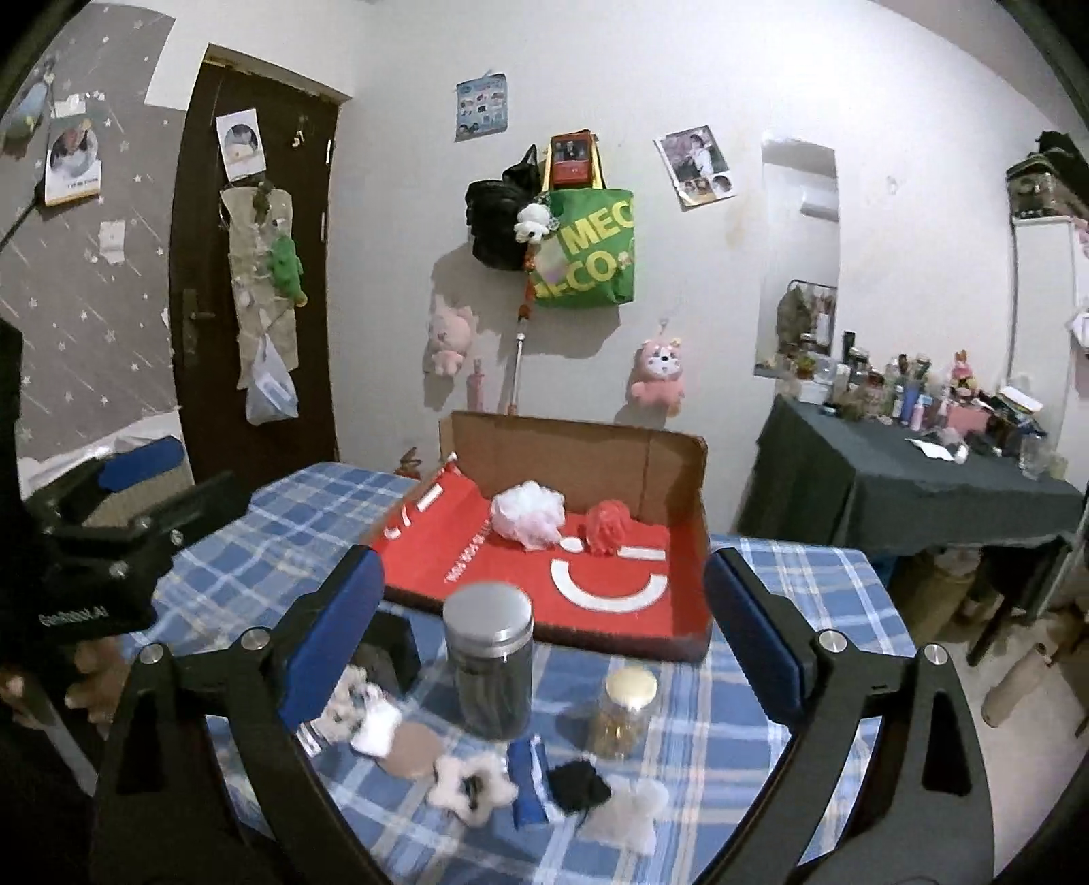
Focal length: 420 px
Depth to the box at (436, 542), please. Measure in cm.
It's about 49.8 cm away.
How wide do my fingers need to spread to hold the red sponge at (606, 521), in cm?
Around 5.4 cm across.
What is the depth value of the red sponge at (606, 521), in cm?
The camera is 50.0 cm from the red sponge at (606, 521).
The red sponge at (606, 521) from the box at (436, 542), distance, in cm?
~21.1 cm
